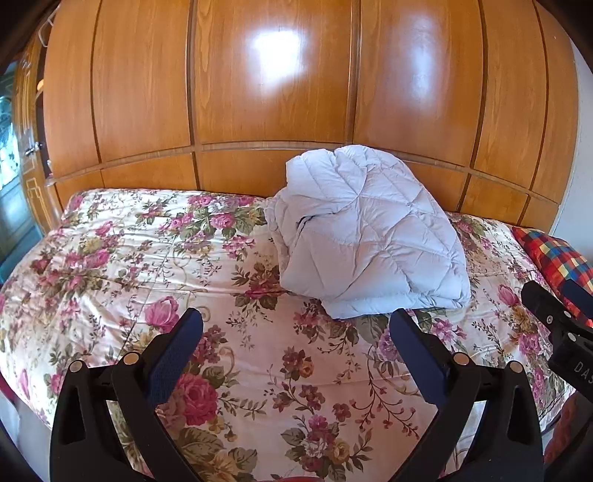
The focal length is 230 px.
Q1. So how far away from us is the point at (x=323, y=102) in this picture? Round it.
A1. approximately 11 inches

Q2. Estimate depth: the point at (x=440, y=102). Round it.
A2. approximately 10 inches

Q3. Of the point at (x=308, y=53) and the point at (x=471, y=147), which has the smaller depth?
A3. the point at (x=308, y=53)

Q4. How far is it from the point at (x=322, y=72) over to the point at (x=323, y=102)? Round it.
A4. approximately 2 inches

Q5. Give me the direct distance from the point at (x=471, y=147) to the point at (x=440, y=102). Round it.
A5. approximately 4 inches

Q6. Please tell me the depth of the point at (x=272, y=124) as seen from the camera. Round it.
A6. approximately 12 inches

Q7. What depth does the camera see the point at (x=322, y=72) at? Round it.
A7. approximately 10 inches

